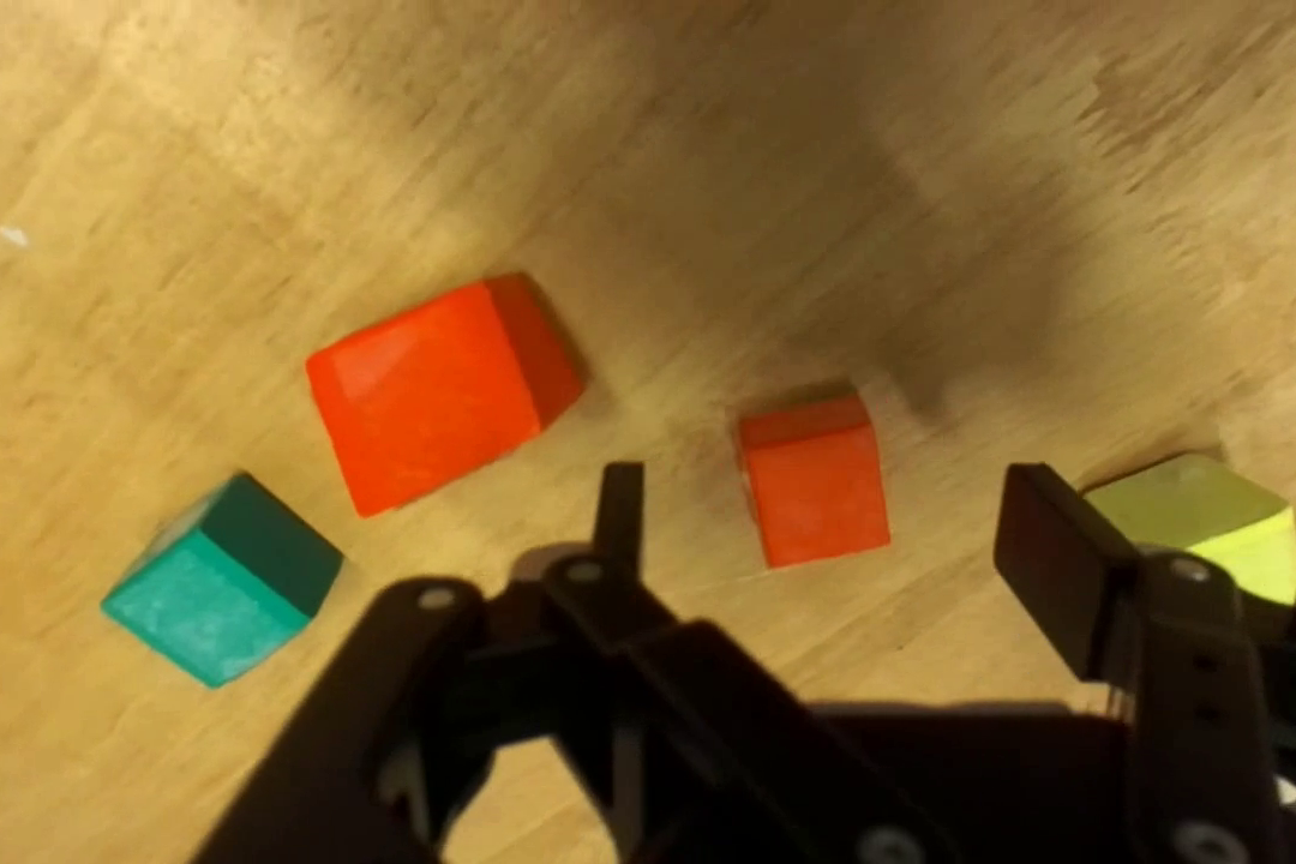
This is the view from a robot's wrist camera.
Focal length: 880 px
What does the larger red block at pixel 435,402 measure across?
3.2 cm
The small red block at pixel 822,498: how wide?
2.7 cm
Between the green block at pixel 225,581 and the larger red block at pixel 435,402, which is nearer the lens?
The larger red block
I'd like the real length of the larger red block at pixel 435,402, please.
5.2 cm
